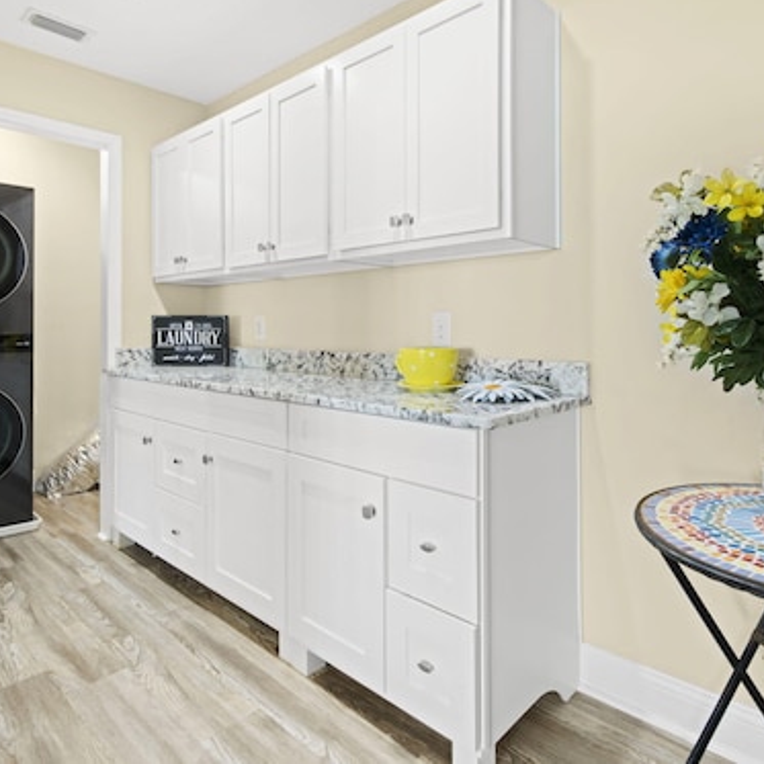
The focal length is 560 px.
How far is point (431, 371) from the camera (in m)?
1.946
